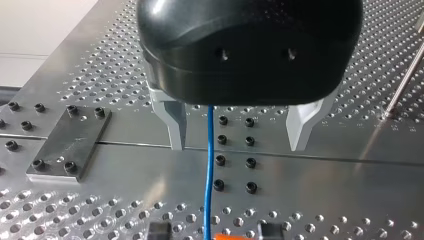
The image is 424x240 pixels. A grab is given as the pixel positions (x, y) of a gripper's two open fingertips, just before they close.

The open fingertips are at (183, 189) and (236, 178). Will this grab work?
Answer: Yes

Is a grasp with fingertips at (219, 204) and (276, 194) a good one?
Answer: No

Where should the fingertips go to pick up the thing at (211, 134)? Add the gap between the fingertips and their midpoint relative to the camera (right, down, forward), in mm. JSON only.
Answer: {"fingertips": [[196, 173], [224, 174]], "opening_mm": 27, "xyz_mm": [-5, 42, 285]}

